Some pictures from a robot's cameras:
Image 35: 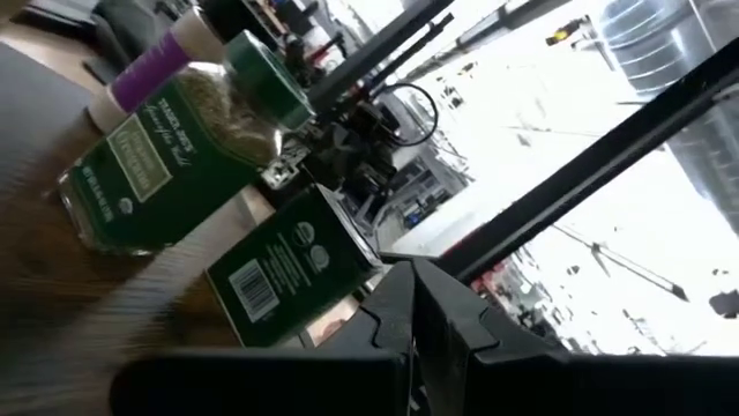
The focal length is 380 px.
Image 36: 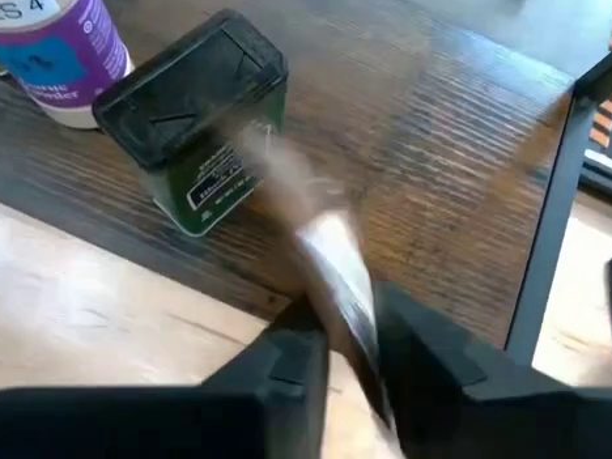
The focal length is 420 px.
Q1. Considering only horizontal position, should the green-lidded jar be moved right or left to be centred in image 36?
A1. right

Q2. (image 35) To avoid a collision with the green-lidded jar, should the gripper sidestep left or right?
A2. right

